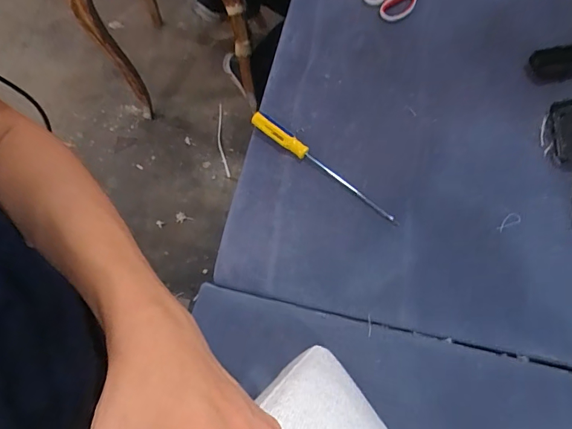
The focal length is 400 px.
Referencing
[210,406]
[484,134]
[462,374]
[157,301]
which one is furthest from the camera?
[484,134]

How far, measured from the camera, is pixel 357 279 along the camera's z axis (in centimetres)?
66.1

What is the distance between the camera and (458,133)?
0.751 m

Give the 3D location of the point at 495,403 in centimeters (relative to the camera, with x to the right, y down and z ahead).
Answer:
(32.4, 29.2, 60.6)

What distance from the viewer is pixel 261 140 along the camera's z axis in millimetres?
735

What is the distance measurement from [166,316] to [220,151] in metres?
1.488

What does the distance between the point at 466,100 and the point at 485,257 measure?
0.311 meters

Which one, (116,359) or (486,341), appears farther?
(486,341)

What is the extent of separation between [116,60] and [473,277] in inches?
51.66

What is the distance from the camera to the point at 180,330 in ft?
0.762

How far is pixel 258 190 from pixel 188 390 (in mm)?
525

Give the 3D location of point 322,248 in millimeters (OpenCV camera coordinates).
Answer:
(64, 57, 684)

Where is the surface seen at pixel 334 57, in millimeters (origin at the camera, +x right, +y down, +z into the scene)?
(97, -312, 796)

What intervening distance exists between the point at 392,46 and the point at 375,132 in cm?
21.6

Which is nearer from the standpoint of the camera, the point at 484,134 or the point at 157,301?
the point at 157,301

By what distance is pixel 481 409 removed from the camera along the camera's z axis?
1.980ft

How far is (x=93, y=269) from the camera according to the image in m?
0.256

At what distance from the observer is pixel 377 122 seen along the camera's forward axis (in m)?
0.770

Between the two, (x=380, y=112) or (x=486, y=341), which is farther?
(x=380, y=112)

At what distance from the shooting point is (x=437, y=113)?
758mm

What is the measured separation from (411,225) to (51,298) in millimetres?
545

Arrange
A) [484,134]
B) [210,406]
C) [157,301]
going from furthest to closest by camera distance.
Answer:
[484,134], [157,301], [210,406]

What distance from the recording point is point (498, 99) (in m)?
0.773
